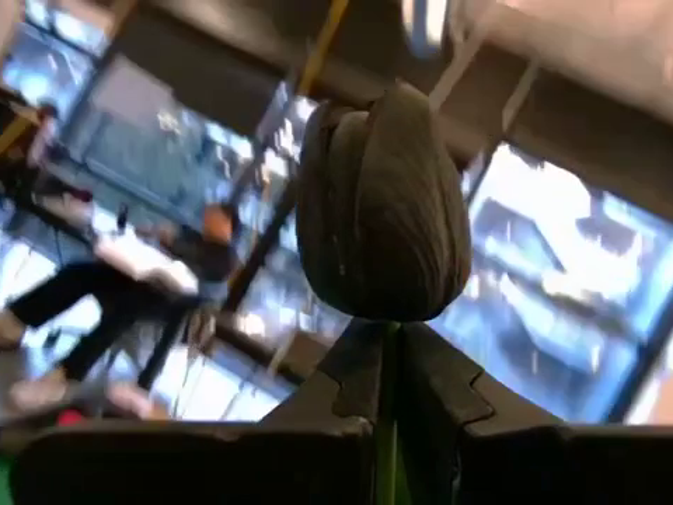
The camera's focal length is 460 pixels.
Please estimate how far pixel (638, 180) lies from pixel (204, 80).
a: 1.5 meters b: 6.5 meters c: 13.7 meters d: 3.1 meters
-> d
Please identify which of pixel (317, 414) and pixel (592, 244) is nearest the camera.
a: pixel (592, 244) b: pixel (317, 414)
-> b
Which object lies further away from the lens, pixel (83, 121) or pixel (638, 180)?
a: pixel (83, 121) b: pixel (638, 180)
-> a
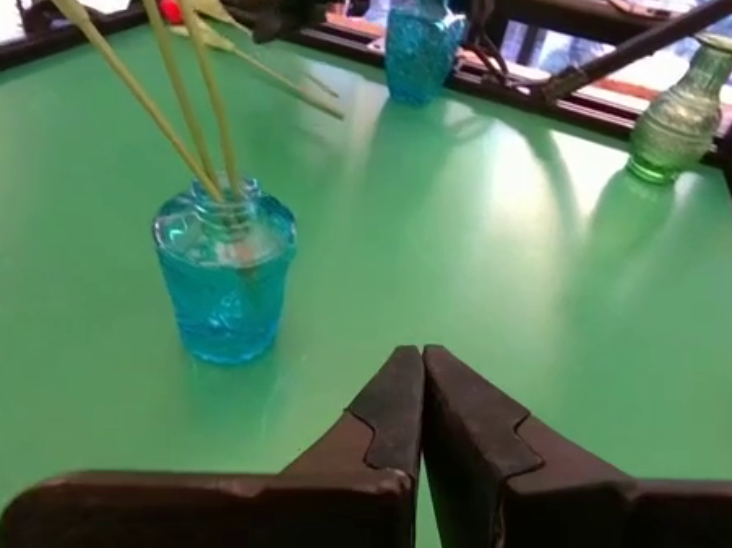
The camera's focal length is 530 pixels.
Please estimate how far pixel (359, 292) lies from pixel (500, 124). I need it in metres.
-> 0.3 meters
Please identify which of pixel (697, 412) and pixel (562, 287) is nearest the camera.
a: pixel (697, 412) b: pixel (562, 287)
-> a
Which object lies further away from the lens, pixel (28, 263) or pixel (500, 124)?
a: pixel (500, 124) b: pixel (28, 263)
-> a
